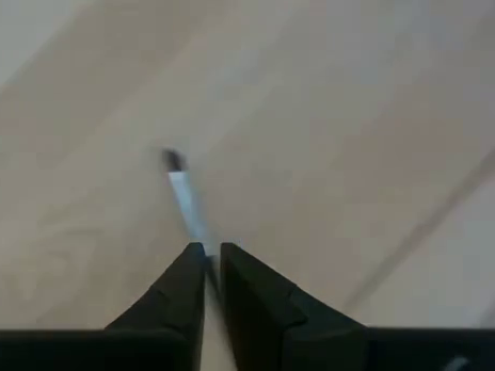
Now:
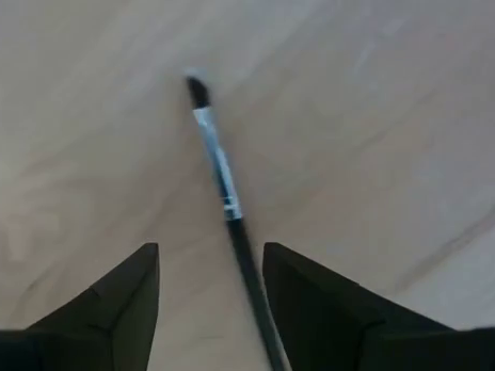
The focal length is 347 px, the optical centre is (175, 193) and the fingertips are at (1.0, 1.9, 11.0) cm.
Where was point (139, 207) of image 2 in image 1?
[128, 253]
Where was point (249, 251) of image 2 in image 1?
[216, 281]
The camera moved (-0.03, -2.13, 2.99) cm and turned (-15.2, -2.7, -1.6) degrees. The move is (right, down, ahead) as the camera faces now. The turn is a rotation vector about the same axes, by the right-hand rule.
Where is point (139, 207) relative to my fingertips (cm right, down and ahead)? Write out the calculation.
Match in image 1: (128, 253)
Lens distortion: small
Without the rotation = (128, 253) rotated by (15.2, 2.7, 1.6) degrees = (145, 159)
Shift in y = 159 − 207 = -48 px
Pixels from centre = 159 − 193 = -34 px
Depth = (focal length × move down − pixels from centre × move ahead) / shift = (347 × (-2.13) − (-34) × 2.99) / (-48) = (-739.11 − (-101.66)) / (-48) = -637.45 / (-48) = 13.3 cm
Right of the camera = (x − centre x) × depth / focal length = (139 − 175) × 13.3 / 347 = -1.4 cm
Down from the camera = (y − centre y) × depth / focal length = (207 − 193) × 13.3 / 347 = 0.5 cm
From the fingertips = (right, down, depth) − fingertips = (-1.4, 0.5, 13.3) − (1.0, 1.9, 11.0) = (-2.4, -1.4, 2.3) cm
Between the fingers? no
